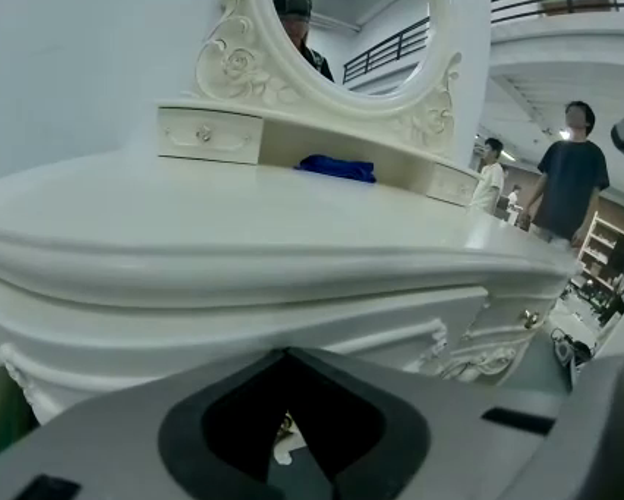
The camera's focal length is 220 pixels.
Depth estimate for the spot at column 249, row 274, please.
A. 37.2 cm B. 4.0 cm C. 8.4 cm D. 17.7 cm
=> C.
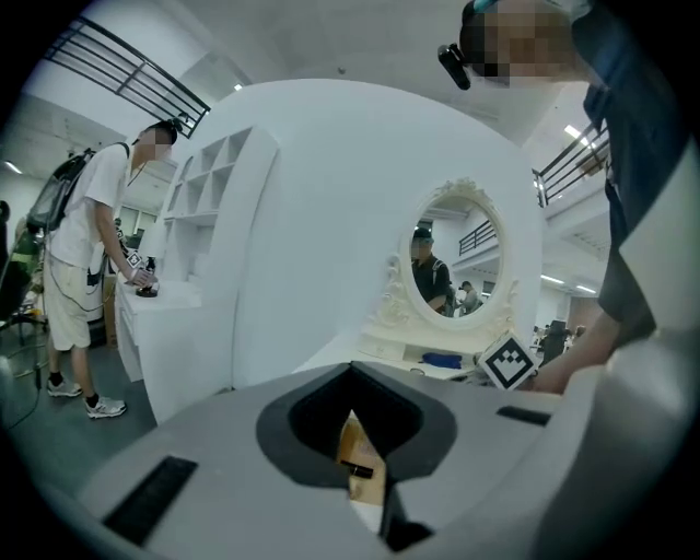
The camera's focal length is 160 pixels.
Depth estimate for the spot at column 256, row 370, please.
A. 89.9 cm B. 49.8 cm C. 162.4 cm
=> A.
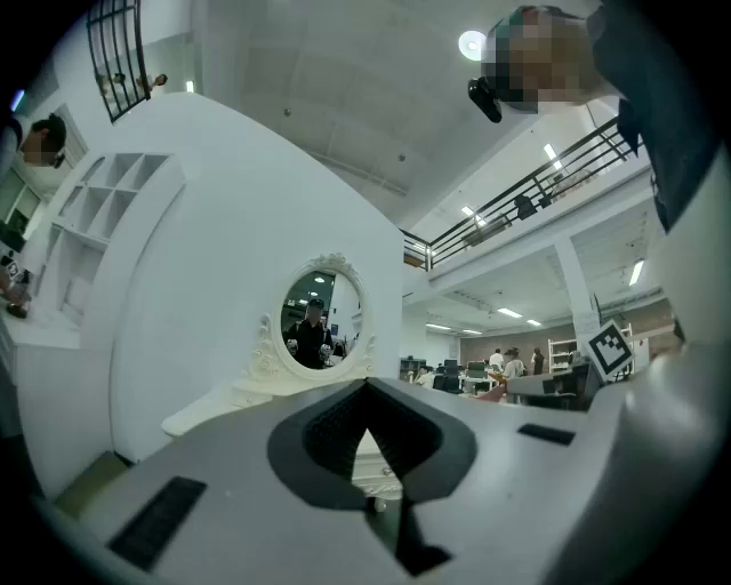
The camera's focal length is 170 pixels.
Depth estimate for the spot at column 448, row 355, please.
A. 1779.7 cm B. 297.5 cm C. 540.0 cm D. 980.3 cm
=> C.
